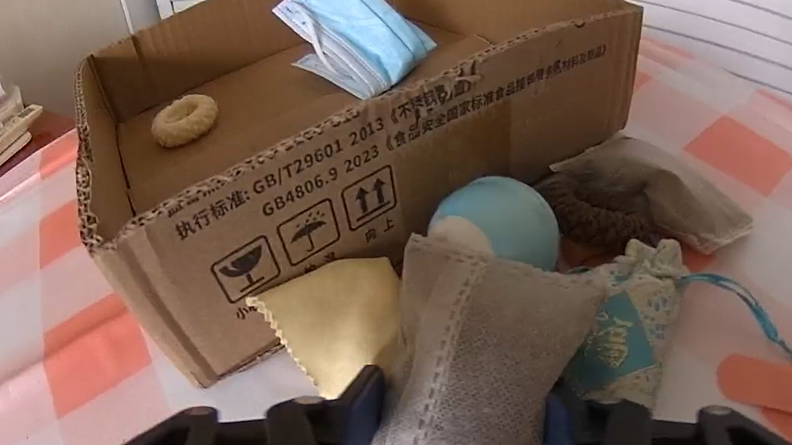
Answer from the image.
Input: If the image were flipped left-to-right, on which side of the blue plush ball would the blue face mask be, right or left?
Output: right
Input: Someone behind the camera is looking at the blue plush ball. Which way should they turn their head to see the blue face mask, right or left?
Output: left
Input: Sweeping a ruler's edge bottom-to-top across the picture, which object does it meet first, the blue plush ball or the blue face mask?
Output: the blue plush ball
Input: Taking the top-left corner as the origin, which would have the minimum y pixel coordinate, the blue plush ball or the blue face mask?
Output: the blue face mask
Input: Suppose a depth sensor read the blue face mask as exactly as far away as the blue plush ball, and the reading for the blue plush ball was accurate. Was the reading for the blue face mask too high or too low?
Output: too low
